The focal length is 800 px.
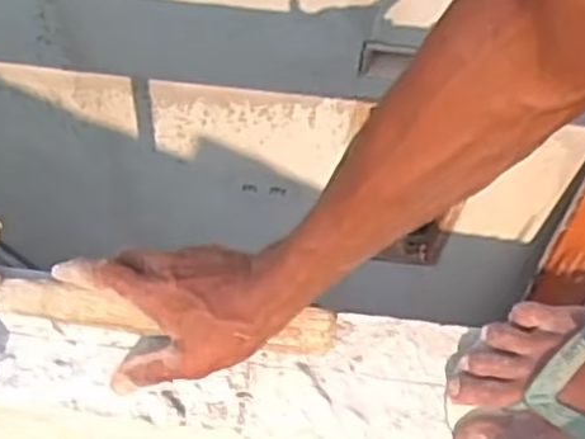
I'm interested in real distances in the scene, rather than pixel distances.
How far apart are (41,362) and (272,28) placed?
187.7 centimetres

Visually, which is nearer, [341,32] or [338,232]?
[338,232]

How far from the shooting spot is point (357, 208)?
45.2cm

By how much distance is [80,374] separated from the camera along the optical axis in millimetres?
579

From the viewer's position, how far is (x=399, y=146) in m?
0.420

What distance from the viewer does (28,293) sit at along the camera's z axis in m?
0.583

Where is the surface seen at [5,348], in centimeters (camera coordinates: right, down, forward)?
(-21.4, 9.6, 58.9)

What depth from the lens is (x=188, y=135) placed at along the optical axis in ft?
9.272

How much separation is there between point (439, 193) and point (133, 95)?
2365mm

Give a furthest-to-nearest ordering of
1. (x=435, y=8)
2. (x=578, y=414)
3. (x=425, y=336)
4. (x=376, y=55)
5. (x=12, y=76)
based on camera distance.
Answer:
(x=12, y=76), (x=376, y=55), (x=435, y=8), (x=425, y=336), (x=578, y=414)

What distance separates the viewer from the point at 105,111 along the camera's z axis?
9.146 ft

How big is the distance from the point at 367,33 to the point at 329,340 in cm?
184.4

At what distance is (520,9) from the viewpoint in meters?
0.346

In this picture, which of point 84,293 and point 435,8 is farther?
point 435,8

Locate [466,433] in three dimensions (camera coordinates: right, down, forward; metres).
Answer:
(0.120, 0.147, 0.550)

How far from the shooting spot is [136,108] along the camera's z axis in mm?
2781

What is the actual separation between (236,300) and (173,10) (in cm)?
192.9

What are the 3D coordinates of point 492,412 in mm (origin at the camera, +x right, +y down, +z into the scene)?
(142, 137, 566)

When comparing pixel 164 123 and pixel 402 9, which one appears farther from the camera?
pixel 164 123

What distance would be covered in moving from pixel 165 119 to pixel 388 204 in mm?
2398

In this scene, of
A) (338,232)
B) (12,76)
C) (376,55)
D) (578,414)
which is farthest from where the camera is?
(12,76)

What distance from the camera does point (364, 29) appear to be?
228.8 cm

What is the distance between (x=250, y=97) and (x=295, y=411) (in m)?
2.142
